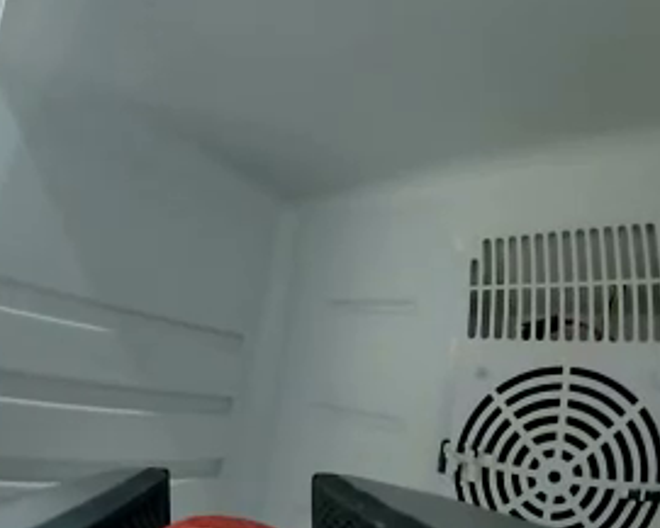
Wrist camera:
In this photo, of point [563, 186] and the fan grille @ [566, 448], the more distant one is point [563, 186].
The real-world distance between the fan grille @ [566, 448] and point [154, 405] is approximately 19.4 cm.
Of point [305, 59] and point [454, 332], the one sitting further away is point [454, 332].
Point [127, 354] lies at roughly 16.7 cm from the camera.
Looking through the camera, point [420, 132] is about 17.3 cm away.
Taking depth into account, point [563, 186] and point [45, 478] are 28.0 cm apart.
